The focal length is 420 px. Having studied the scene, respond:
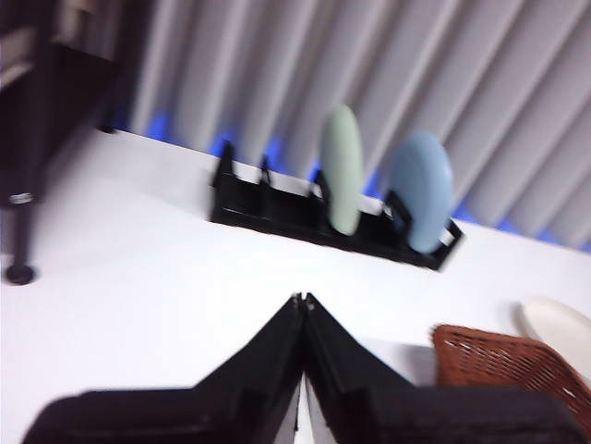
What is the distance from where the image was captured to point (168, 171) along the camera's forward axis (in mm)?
670

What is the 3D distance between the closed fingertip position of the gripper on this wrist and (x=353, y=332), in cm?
39.5

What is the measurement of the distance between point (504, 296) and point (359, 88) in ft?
1.51

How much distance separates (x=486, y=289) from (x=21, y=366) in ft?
2.21

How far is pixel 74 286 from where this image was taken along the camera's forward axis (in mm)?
414

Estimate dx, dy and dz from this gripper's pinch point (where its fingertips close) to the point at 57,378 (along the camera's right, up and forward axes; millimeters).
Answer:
(-193, -96, 199)

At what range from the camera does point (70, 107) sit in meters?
0.48

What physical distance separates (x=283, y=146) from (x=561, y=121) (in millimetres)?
591

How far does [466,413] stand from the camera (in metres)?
0.05

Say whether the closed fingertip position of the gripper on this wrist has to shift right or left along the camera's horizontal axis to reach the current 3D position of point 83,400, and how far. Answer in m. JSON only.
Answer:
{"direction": "left", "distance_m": 0.029}

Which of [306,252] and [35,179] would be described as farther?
[306,252]

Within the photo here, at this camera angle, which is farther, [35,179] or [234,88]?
[234,88]

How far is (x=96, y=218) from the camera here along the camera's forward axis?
510 millimetres

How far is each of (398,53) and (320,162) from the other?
0.27m

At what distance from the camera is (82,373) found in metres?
0.34

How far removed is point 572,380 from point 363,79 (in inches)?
22.87

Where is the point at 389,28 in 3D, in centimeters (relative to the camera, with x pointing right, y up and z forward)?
(15.3, 34.3, 74.4)

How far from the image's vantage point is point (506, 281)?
0.79 metres

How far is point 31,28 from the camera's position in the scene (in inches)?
10.64

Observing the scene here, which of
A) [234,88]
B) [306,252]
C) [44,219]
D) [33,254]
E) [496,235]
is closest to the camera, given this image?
[33,254]

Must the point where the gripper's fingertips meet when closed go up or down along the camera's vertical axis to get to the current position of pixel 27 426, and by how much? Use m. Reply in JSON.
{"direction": "down", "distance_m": 0.117}

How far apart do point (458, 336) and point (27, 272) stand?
437 millimetres

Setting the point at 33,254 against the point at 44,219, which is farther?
the point at 44,219

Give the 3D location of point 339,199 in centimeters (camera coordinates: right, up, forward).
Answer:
(5.3, 3.3, 59.7)

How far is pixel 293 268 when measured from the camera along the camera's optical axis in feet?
1.89

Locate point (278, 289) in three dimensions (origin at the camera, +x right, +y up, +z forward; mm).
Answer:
(-30, -84, 524)

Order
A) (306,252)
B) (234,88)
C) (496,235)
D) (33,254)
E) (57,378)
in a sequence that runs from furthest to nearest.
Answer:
(496,235)
(234,88)
(306,252)
(33,254)
(57,378)
